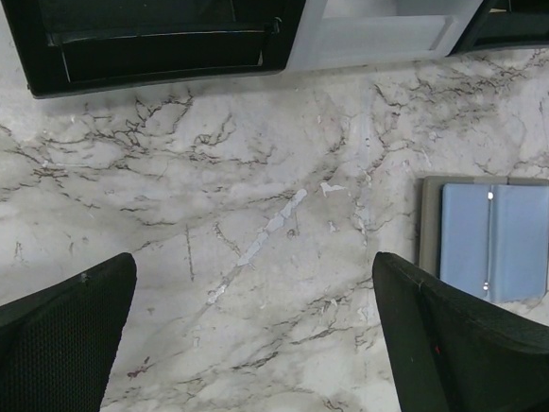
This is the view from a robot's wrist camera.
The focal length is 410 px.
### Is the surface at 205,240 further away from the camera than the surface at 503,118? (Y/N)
N

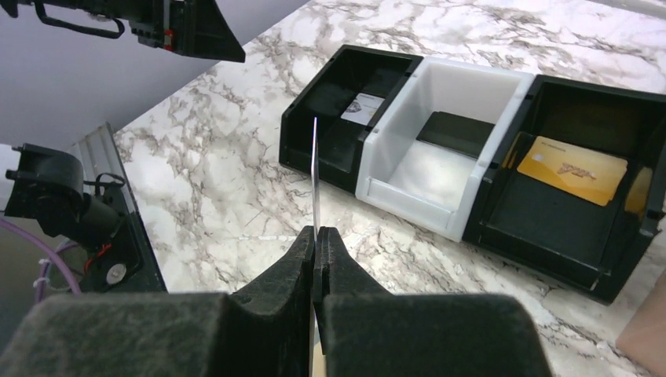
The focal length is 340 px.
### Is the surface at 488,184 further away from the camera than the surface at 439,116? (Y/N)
N

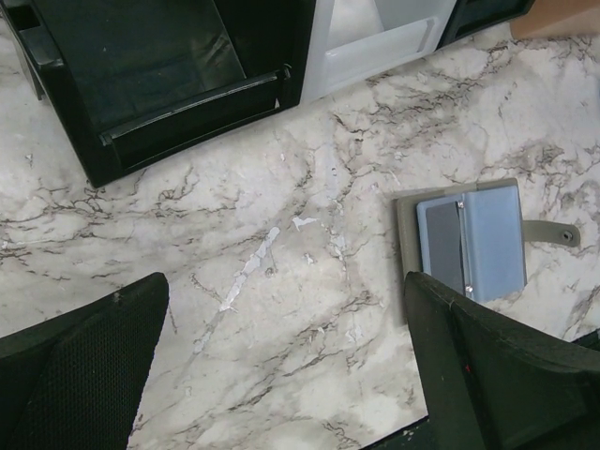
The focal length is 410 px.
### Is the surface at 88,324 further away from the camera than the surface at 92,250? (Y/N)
N

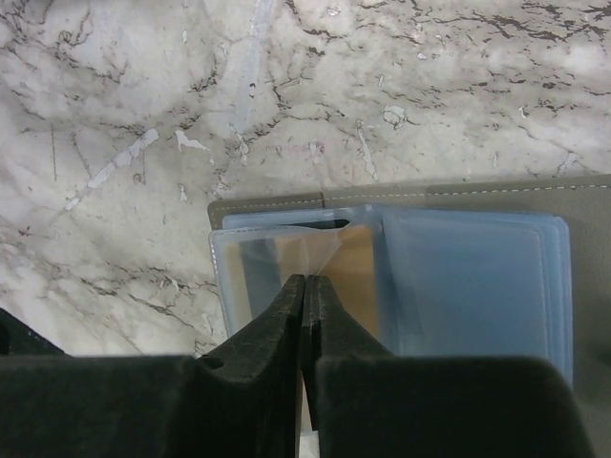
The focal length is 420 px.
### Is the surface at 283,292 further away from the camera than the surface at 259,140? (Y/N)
N

